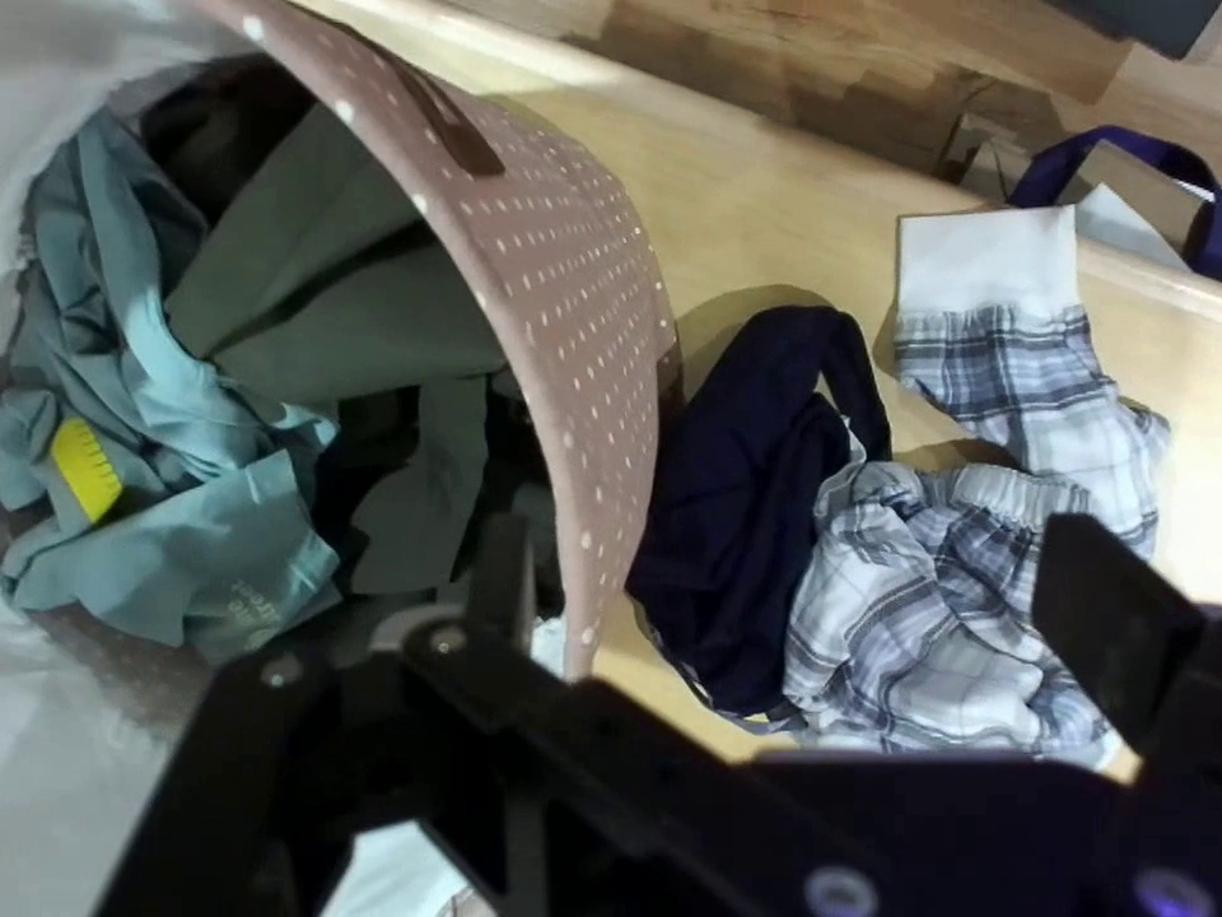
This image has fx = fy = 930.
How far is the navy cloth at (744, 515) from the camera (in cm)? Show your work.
Physical size ~ 27.4 cm
Opposite edges: (678, 672), (833, 309)
Size in the image = sqrt((833 - 678)**2 + (672 - 309)**2) = 395 px
Distance = focal length * physical size / size in the image = 930 * 27.4 / 395 = 64.5 cm
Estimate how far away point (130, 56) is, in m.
0.396
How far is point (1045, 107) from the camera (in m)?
1.058
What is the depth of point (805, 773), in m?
0.094
